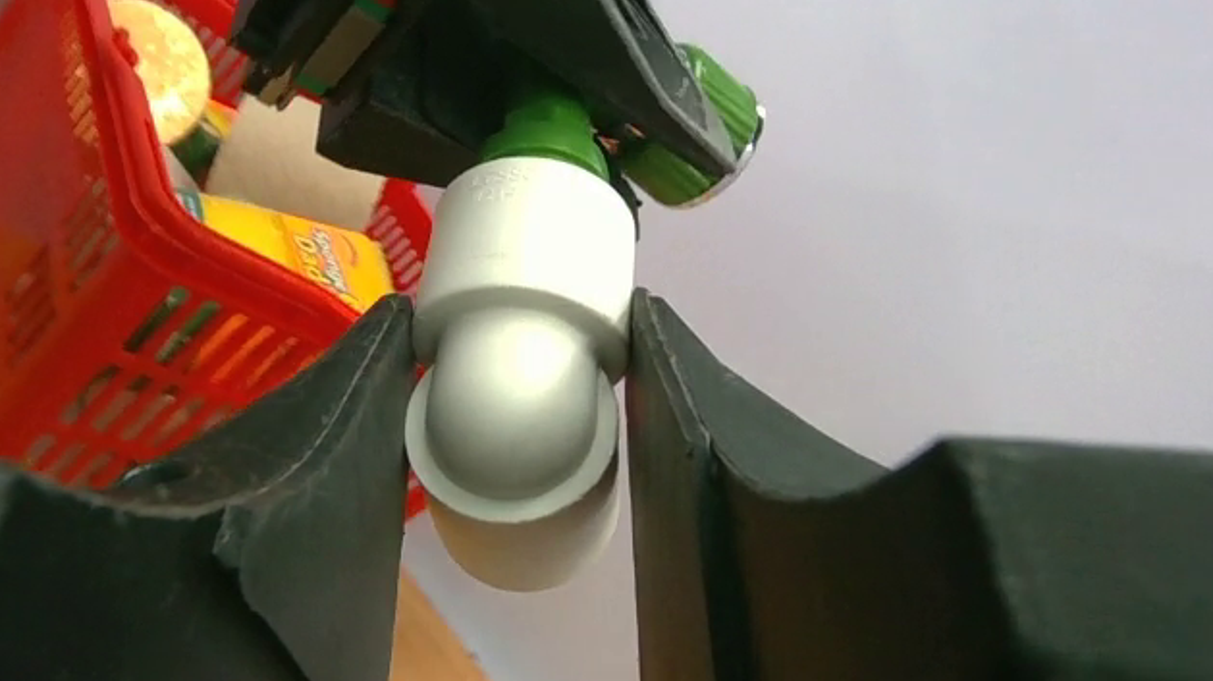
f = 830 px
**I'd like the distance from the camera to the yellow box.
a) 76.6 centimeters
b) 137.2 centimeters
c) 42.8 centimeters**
c) 42.8 centimeters

